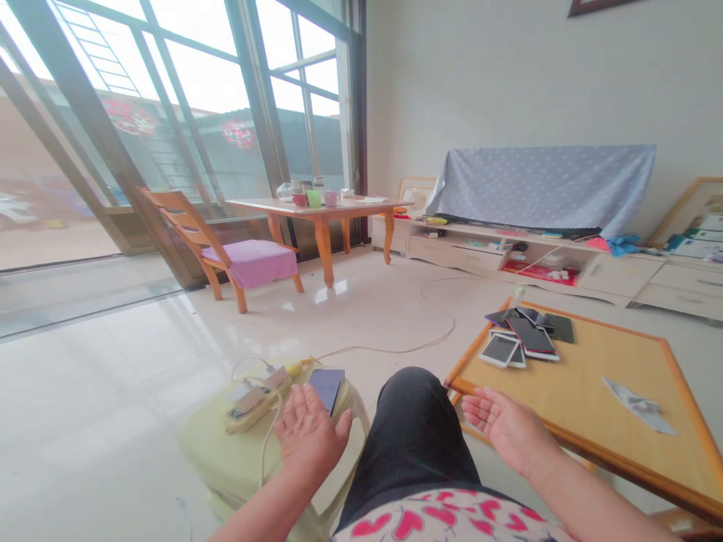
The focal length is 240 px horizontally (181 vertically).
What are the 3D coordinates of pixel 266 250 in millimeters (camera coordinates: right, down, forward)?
(-597, -171, 1664)

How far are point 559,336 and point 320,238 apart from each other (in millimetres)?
1461

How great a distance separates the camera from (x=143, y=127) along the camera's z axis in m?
2.672

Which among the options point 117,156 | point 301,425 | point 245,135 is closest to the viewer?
point 301,425

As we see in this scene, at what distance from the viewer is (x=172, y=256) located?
6.574 feet

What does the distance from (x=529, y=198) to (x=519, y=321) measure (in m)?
1.709

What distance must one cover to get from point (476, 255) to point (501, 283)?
1.379 feet

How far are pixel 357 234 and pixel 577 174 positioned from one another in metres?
2.221

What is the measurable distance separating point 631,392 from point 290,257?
63.42 inches

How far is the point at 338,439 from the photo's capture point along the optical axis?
15.16 inches

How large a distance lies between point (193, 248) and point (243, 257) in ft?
1.316

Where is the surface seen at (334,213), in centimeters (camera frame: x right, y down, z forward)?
(-15.8, -49.1, 159.6)

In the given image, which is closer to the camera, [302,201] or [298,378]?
[298,378]

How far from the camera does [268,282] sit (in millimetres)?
1695

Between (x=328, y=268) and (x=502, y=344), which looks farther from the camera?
(x=328, y=268)

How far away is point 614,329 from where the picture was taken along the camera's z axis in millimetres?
628

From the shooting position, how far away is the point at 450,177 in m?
2.039

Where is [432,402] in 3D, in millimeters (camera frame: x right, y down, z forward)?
(141, 346, 446)

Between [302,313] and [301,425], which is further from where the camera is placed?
[302,313]

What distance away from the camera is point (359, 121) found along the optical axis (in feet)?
7.778

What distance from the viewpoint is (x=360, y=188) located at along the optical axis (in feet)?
9.025

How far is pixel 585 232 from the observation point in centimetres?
179.0

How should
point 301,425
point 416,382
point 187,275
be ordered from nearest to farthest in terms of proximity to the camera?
1. point 301,425
2. point 416,382
3. point 187,275
